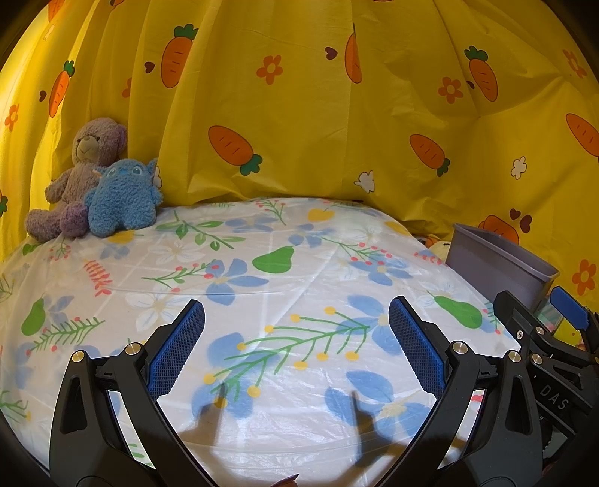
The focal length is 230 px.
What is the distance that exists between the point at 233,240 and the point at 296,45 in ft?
1.491

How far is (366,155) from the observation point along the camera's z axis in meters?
0.501

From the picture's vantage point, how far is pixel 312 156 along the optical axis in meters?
0.511

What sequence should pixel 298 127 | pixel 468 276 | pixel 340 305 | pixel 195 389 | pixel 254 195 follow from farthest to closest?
pixel 254 195 > pixel 298 127 > pixel 468 276 > pixel 340 305 > pixel 195 389

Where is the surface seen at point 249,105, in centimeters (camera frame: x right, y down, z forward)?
(-11.6, -33.1, 49.1)

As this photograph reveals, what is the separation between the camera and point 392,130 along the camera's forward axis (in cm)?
54.3

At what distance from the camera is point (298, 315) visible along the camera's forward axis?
9.58 inches

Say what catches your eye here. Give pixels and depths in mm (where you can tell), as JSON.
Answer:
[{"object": "blue plush toy", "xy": [122, 194], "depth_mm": 373}, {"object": "purple teddy bear", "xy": [81, 165]}]

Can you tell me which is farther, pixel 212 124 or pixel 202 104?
pixel 212 124

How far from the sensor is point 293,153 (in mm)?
520

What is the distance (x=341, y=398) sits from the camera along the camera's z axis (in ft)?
0.499

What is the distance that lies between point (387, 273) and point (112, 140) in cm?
72.0

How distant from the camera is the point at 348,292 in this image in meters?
0.289

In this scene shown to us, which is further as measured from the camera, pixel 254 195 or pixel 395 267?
pixel 254 195

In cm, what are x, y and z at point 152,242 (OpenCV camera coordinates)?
(-26.8, 0.7, 36.4)

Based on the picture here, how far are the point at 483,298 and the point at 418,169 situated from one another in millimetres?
443

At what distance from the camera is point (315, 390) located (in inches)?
6.29

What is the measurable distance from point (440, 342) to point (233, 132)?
0.584 meters
